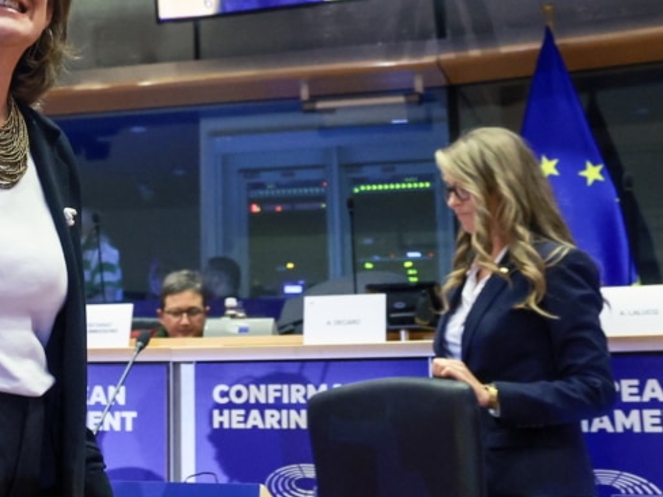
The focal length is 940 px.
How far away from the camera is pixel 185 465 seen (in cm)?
287

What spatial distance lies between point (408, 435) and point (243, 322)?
55.8 inches

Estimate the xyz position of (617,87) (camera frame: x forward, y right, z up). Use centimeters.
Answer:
(518, 157, 88)

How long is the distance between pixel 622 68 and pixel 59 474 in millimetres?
4719

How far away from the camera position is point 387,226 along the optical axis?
555cm

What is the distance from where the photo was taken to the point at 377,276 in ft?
18.1

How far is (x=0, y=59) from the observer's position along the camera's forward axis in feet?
3.39

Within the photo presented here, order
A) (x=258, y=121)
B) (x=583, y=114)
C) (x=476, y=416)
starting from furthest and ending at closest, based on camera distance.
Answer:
(x=258, y=121)
(x=583, y=114)
(x=476, y=416)

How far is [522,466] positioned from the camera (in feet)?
6.15

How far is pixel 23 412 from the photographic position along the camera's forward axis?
94 cm

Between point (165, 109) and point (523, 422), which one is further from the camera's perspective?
point (165, 109)

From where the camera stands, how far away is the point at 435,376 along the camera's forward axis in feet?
6.72

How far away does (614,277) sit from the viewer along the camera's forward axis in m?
4.24

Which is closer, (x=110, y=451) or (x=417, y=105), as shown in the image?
(x=110, y=451)

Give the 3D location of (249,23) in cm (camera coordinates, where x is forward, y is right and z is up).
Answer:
(557, -48, 131)

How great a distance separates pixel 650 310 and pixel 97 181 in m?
4.28

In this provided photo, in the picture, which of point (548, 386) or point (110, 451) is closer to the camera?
point (548, 386)

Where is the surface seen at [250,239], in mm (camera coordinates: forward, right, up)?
(5760, -494, 50)

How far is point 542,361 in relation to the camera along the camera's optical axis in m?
1.98

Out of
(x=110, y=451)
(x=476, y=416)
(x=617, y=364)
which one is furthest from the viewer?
(x=110, y=451)

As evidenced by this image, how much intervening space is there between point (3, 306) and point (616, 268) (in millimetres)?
3715

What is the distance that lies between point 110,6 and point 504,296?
4.42 metres

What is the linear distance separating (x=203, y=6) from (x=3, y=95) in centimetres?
425
